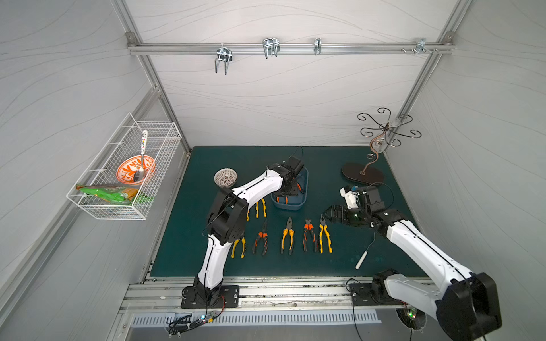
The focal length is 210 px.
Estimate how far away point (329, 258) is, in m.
0.844
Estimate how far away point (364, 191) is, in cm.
66.4
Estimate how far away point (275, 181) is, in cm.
65.5
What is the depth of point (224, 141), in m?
1.247
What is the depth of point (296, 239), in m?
0.885
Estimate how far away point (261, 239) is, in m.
0.880
